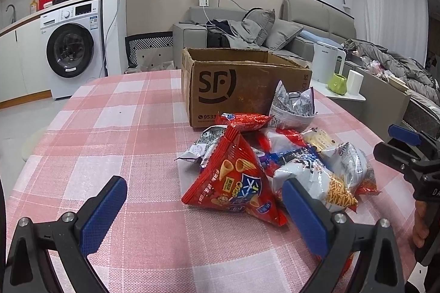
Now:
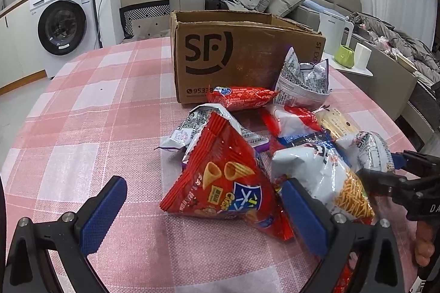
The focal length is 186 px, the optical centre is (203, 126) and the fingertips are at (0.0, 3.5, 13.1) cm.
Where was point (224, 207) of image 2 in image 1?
[234, 194]
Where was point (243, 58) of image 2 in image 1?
[244, 91]
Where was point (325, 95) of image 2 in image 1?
[310, 118]
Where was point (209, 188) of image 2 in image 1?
[224, 179]
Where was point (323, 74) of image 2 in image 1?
[308, 100]
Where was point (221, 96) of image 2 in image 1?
[227, 120]
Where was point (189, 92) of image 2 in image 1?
[200, 118]
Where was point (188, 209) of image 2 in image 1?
[206, 200]
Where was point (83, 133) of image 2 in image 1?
[107, 147]
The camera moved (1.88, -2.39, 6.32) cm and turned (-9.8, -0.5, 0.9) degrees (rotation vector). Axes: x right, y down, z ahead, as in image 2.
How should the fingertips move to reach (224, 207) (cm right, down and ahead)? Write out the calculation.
Match in image 1: (234, 194)
Lens distortion: small
Corrected for the turn = (234, 194) rotated by (9.8, 0.5, -0.9) degrees = (235, 159)
Parallax in y = 159 - 207 = -48 px
Pixels from centre = 159 - 126 = 33 px
Depth = (focal length * move down - pixels from centre * move ahead) / parallax = (186 * (-2.39) - 33 * 6.32) / (-48) = (-444.54 - 208.56) / (-48) = -653.1 / (-48) = 13.6 cm
Right of the camera ≈ 1.7 cm
Down from the camera ≈ 6.4 cm
Offset = (right, down, depth) - fingertips = (1.7, 6.4, 13.6) - (0.0, 3.5, 13.1) = (1.7, 2.9, 0.5) cm
Between the fingers? no
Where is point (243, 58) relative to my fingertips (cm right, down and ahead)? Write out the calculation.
Match in image 1: (244, 91)
Lens distortion: small
Corrected for the turn = (244, 91) rotated by (9.8, 0.5, -0.9) degrees = (247, 56)
Parallax in x = 247 - 243 = 4 px, too small to triangulate
Depth ≈ 26.3 cm
Right of the camera ≈ 6.1 cm
Down from the camera ≈ -10.2 cm
Offset = (right, down, depth) - fingertips = (6.1, -10.2, 26.3) - (0.0, 3.5, 13.1) = (6.1, -13.7, 13.2) cm
Between the fingers? no
